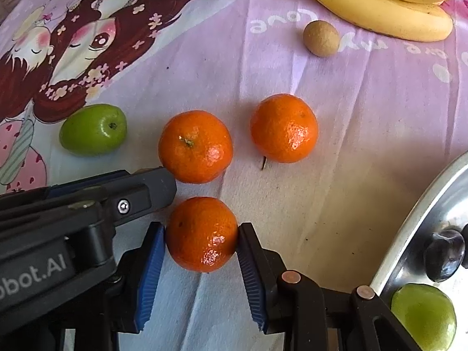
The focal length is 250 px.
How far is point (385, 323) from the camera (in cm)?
4.8
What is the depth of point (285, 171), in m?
0.136
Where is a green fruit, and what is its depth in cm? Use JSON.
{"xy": [93, 131], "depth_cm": 15.2}
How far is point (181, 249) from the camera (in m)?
0.109
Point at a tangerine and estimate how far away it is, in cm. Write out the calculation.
Location: (201, 231)
Endpoints: (194, 270), (209, 197)
Span in the image = sqrt((209 - 194)**2 + (270 - 197)**2) = 75 px
Actual span ~ 3.5 cm
Distance from the camera = focal length * actual span / span in the image = 250 * 3.5 / 75 = 11.7 cm
